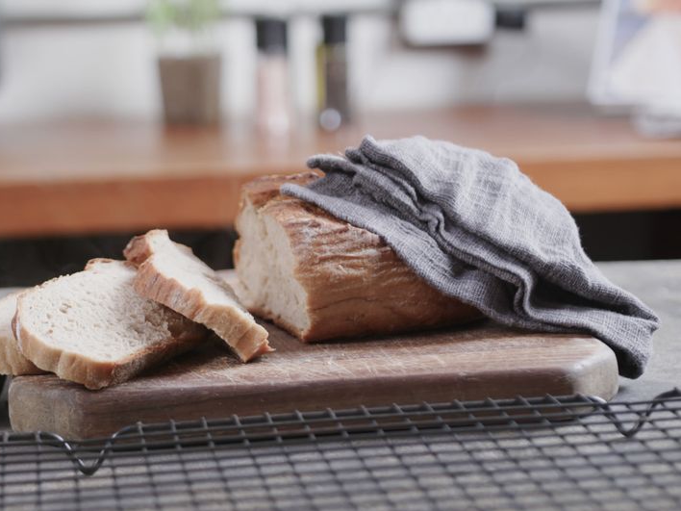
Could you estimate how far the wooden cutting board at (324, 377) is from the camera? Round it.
96 centimetres
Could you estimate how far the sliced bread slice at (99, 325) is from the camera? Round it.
100 centimetres
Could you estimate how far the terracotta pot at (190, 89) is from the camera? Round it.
201 centimetres
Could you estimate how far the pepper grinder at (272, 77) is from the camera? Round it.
191 centimetres
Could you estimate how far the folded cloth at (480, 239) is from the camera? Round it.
105 centimetres
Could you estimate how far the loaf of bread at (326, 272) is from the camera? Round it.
103 centimetres
